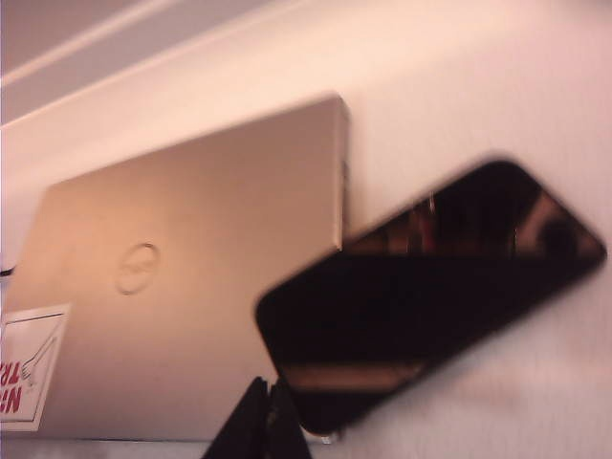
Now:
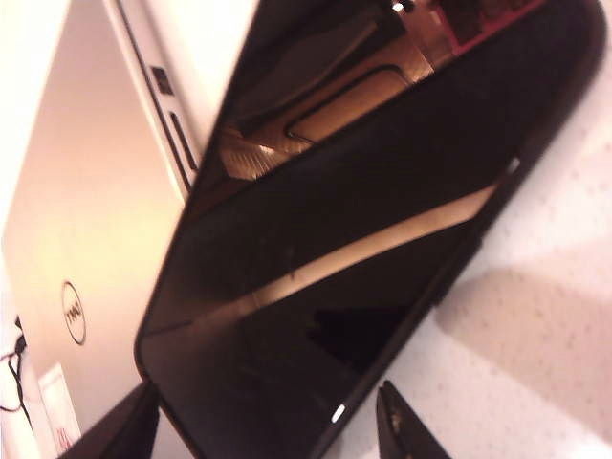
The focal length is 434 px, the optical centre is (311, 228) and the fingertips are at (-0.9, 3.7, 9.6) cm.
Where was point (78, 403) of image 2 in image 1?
[74, 343]
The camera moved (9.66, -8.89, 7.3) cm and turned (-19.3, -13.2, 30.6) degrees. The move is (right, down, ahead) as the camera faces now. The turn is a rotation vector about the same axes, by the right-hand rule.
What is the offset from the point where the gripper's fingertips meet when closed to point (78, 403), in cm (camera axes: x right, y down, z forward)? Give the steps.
In image 1: (74, 343)
Lens distortion: small
With the camera's turn undone = (74, 343) rotated by (19.3, 13.2, -30.6) degrees = (240, 263)
Disparity in x = 240 − 78 = 162 px
Pixels from centre = 240 − 311 = -71 px
Depth = (focal length × move right − pixels from centre × move ahead) / disparity = (434 × 9.66 − (-71) × 7.3) / 162 = (4192.44 − (-518.3)) / 162 = 4710.74 / 162 = 29.1 cm
Right of the camera = (x − centre x) × depth / focal length = (78 − 311) × 29.1 / 434 = -15.6 cm
Down from the camera = (y − centre y) × depth / focal length = (403 − 228) × 29.1 / 434 = 11.7 cm
From the fingertips = (right, down, depth) − fingertips = (-15.6, 11.7, 29.1) − (-0.9, 3.7, 9.6) = (-14.7, 8.0, 19.5) cm
Between the fingers? no
